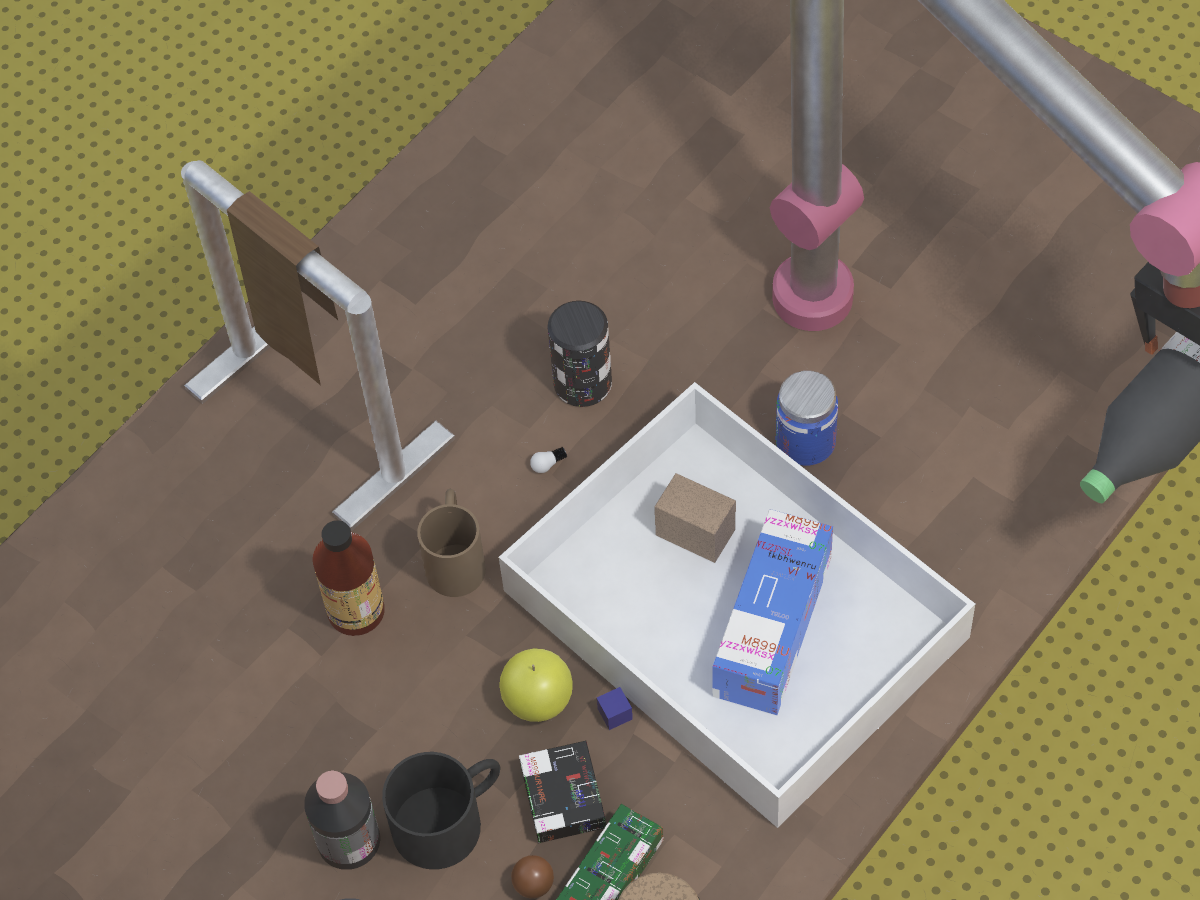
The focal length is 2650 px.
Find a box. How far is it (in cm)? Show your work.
Location: (695, 517)
Endpoints: (658, 500), (731, 534)
Apparent size = √((731 − 658)² + (534 − 500)²) = 81 px
Real size ≈ 8.8 cm
Depth = focal length × real size / apparent size = 2650 × 8.8 / 81 = 287.9 cm
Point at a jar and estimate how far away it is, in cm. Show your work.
Location: (807, 417)
Endpoints: (776, 418), (836, 418)
Apparent size = 836 − 776 = 60 px
Real size ≈ 6.4 cm
Depth = focal length × real size / apparent size = 2650 × 6.4 / 60 = 282.7 cm
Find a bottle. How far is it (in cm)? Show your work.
Location: (348, 580)
Endpoints: (319, 584), (375, 570)
Apparent size = √((375 − 319)² + (584 − 570)²) = 58 px
Real size ≈ 6.0 cm
Depth = focal length × real size / apparent size = 2650 × 6.0 / 58 = 274.1 cm
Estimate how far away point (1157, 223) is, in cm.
233.1
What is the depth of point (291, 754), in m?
2.763
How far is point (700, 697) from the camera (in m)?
2.773
